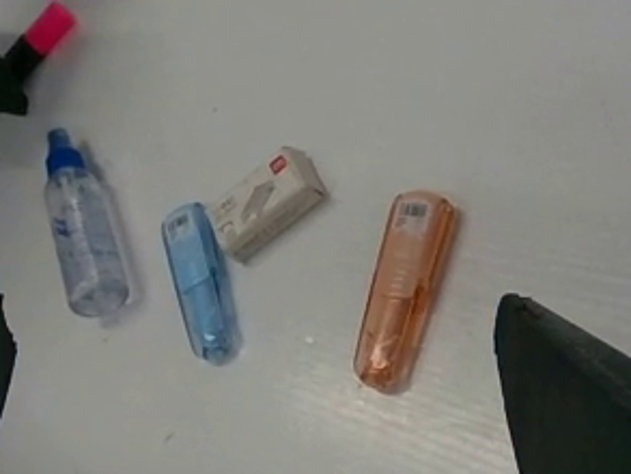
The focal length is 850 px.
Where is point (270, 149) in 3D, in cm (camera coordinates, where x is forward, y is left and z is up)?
(43.2, 2.4, 4.5)

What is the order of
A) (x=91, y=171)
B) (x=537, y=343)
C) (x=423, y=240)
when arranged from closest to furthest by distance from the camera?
(x=537, y=343), (x=423, y=240), (x=91, y=171)

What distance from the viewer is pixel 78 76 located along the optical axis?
1.780 ft

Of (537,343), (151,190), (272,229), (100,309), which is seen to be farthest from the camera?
(151,190)

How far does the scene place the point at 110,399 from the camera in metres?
0.421

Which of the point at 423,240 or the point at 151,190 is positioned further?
the point at 151,190

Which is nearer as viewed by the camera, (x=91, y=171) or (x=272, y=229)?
(x=272, y=229)

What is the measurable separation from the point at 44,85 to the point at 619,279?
0.397 m

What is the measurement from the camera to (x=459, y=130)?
1.243 ft

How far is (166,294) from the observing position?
43.0 centimetres

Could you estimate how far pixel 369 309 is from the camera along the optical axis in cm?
35.7

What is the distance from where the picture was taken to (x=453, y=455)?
0.324 metres

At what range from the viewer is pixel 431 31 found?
40.9 centimetres

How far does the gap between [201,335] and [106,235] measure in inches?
3.53

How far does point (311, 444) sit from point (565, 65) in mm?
194

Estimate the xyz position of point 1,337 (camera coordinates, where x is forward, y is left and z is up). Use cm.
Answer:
(14.3, 5.4, -1.7)

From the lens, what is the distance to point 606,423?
0.323ft

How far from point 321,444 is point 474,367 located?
0.072 m

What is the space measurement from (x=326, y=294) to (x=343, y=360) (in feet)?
0.108

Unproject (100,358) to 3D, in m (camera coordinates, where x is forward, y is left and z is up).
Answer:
(0.435, 0.111, -0.063)

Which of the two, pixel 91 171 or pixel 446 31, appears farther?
pixel 91 171

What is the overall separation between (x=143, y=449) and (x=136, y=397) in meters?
0.026

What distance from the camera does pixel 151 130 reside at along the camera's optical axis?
48.5cm
